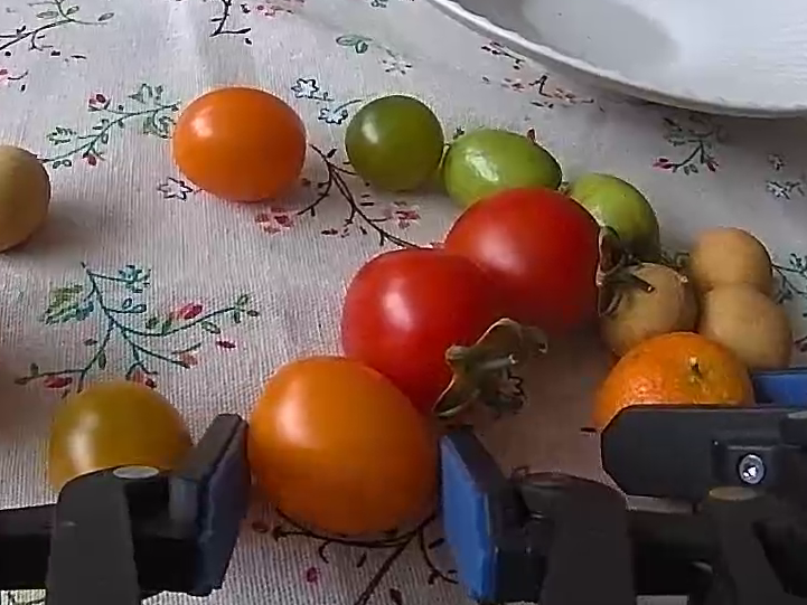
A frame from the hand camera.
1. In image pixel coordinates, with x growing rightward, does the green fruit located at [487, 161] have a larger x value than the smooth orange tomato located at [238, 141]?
yes
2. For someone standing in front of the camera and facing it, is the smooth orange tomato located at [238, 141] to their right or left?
right
